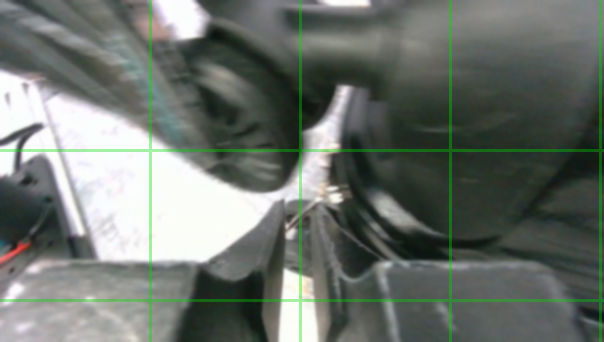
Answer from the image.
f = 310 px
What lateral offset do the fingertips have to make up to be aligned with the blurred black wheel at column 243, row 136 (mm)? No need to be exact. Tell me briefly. About 14 mm left, I think.
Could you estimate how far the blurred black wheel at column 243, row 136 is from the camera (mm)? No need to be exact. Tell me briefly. Approximately 82 mm.
